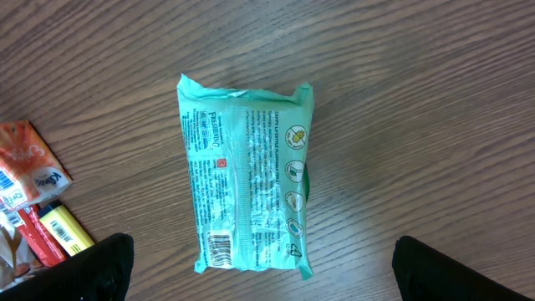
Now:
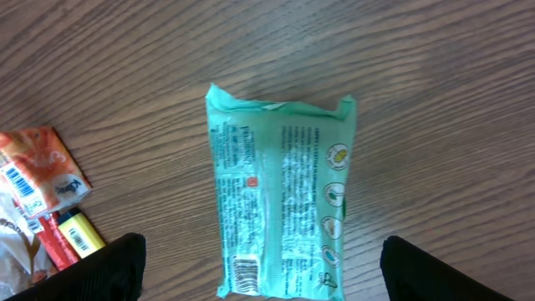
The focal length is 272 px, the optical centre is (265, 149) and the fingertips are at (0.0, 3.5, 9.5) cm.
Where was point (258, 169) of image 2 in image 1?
[226, 151]
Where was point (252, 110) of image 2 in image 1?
[219, 98]
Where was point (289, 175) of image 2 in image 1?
[254, 155]
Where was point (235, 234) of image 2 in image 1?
[208, 212]
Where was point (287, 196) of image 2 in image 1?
[253, 175]
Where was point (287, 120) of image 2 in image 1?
[250, 105]
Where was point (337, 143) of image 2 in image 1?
[295, 125]
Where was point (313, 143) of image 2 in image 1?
[274, 125]
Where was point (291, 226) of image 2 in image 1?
[258, 202]
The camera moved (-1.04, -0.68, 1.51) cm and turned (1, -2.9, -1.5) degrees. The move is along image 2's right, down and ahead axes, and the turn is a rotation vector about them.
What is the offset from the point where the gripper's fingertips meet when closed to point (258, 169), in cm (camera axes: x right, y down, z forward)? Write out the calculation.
Match in image 1: (226, 151)
Lens distortion: small
Without the rotation = (226, 151) rotated by (-1, 2.9, 1.5) degrees = (240, 155)
Shift in x = 240 - 258 = -18 px
Pixels from centre = 240 - 265 = -25 px
Depth = (focal length * move right - pixels from centre * move ahead) / shift = (272 * (-1.04) - (-25) * 1.51) / (-18) = (-282.88 - (-37.75)) / (-18) = -245.13 / (-18) = 13.6 cm
Right of the camera = (x - centre x) * depth / focal length = (258 - 265) * 13.6 / 272 = -0.4 cm
Down from the camera = (y - centre y) * depth / focal length = (169 - 149) * 13.6 / 272 = 1.0 cm
Offset = (right, down, depth) - fingertips = (-0.4, 1.0, 13.6) - (0.0, 3.5, 9.5) = (-0.4, -2.5, 4.1) cm
Is that point where the fingertips would close? no
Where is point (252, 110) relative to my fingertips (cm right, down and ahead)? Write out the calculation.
Match in image 1: (219, 98)
Lens distortion: small
Without the rotation = (219, 98) rotated by (-1, 2.9, 1.5) degrees = (234, 102)
Shift in x = 234 - 252 = -18 px
Pixels from centre = 234 - 265 = -31 px
Depth = (focal length * move right - pixels from centre * move ahead) / shift = (272 * (-1.04) - (-31) * 1.51) / (-18) = (-282.88 - (-46.81)) / (-18) = -236.07 / (-18) = 13.1 cm
Right of the camera = (x - centre x) * depth / focal length = (252 - 265) * 13.1 / 272 = -0.6 cm
Down from the camera = (y - centre y) * depth / focal length = (110 - 149) * 13.1 / 272 = -1.9 cm
Offset = (right, down, depth) - fingertips = (-0.6, -1.9, 13.1) - (0.0, 3.5, 9.5) = (-0.6, -5.4, 3.6) cm
Is that point where the fingertips would close? no
